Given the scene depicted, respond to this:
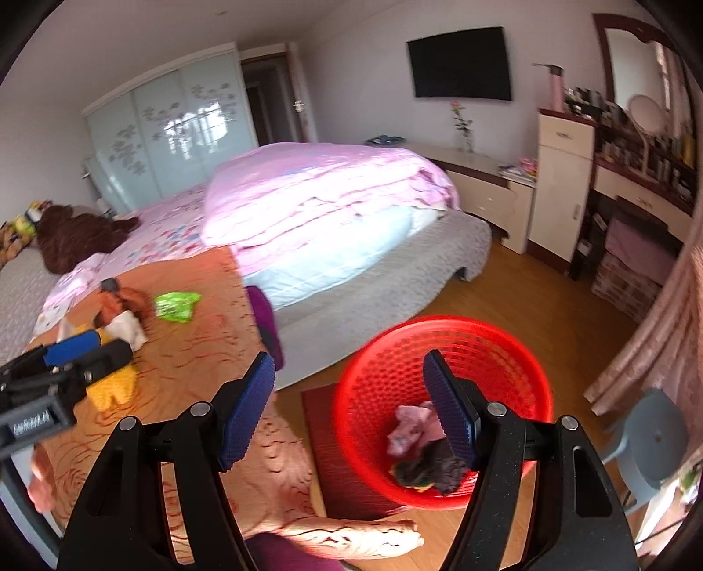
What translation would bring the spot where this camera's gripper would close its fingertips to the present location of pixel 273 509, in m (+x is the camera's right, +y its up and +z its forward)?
(-0.052, -0.110, 0.001)

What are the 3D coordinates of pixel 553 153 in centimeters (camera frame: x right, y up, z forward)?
(90.7, 60.4, 82.7)

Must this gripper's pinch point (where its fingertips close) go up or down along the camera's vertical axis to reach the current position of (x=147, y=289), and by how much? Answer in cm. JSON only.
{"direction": "up", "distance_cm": 3.7}

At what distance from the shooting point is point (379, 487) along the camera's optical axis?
164mm

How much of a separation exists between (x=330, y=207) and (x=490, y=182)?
1015 mm

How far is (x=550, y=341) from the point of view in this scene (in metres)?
0.81

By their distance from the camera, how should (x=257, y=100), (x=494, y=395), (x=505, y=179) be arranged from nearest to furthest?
(x=494, y=395) < (x=505, y=179) < (x=257, y=100)

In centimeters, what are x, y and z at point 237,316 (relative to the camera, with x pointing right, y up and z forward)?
(-14.8, -3.5, 34.0)

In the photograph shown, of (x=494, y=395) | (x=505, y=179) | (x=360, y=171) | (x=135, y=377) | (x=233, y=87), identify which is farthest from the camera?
(x=233, y=87)

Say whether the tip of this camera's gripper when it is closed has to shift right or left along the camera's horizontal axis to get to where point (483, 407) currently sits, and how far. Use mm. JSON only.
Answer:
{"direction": "right", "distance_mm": 42}

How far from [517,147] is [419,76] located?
98.8cm

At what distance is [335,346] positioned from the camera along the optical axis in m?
0.88

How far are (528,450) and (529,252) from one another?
1519 mm

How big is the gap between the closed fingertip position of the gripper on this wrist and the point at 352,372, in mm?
135

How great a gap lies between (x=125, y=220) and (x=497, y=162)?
2.50 metres

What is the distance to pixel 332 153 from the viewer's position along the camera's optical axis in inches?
42.58

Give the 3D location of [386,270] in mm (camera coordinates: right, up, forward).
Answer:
(121, 62, 878)

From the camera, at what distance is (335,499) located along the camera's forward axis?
0.30 meters

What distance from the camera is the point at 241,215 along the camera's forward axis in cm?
68.6

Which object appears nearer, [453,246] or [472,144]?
[453,246]

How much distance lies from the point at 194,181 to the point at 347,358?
336.1cm

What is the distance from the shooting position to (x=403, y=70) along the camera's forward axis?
1.72m

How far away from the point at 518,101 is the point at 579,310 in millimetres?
1250

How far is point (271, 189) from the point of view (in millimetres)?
749

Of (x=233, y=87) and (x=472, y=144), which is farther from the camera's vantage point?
(x=233, y=87)

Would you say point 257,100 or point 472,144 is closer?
point 472,144

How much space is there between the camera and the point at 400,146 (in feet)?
6.62
